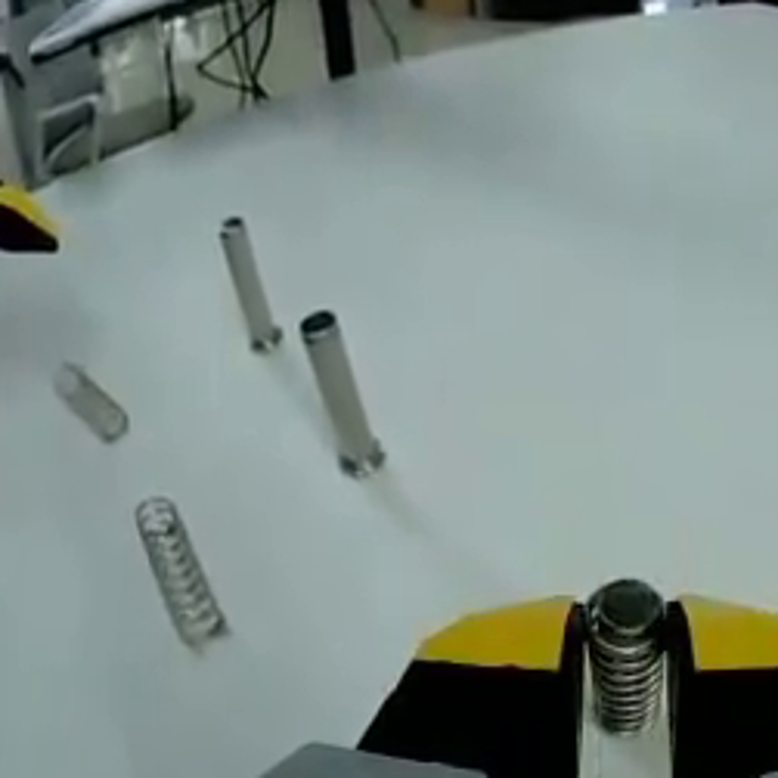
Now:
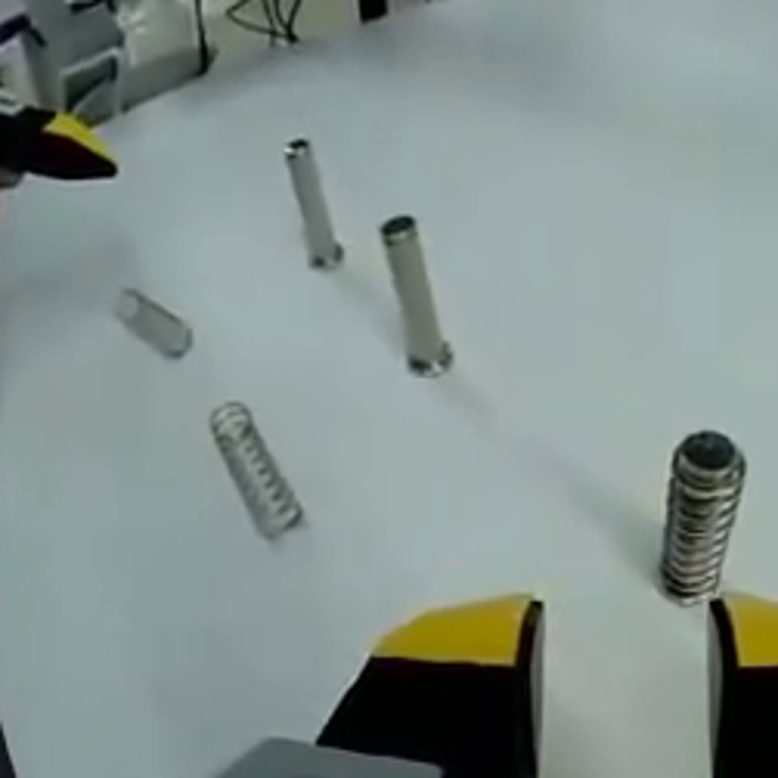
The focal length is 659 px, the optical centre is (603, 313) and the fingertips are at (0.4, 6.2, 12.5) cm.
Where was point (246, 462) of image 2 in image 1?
[170, 562]
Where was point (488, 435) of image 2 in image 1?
[416, 543]
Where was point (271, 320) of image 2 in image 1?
[205, 407]
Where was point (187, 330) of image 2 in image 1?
[122, 413]
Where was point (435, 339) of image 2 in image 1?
[365, 438]
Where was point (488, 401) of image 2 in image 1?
[418, 507]
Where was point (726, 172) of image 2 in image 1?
[686, 248]
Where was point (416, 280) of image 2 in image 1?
[341, 379]
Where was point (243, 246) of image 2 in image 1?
[184, 323]
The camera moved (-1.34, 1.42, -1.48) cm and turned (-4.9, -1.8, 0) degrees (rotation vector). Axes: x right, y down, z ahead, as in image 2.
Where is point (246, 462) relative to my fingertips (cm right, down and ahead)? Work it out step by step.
In image 1: (170, 562)
Lens distortion: too large to triangulate
Depth: about 18.8 cm
Right of the camera: about -11.6 cm
Down from the camera: about 4.9 cm
From the fingertips = (right, down, depth) - fingertips = (-11.6, 4.9, 18.8) - (0.4, 6.2, 12.5) = (-12.0, -1.3, 6.3) cm
Between the fingers? no
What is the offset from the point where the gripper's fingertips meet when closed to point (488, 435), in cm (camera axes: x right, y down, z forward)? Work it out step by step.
In image 1: (416, 543)
Lens distortion: too large to triangulate
Depth: about 20.3 cm
Right of the camera: about -3.6 cm
Down from the camera: about 3.9 cm
From the fingertips = (right, down, depth) - fingertips = (-3.6, 3.9, 20.3) - (0.4, 6.2, 12.5) = (-4.0, -2.3, 7.8) cm
Between the fingers? no
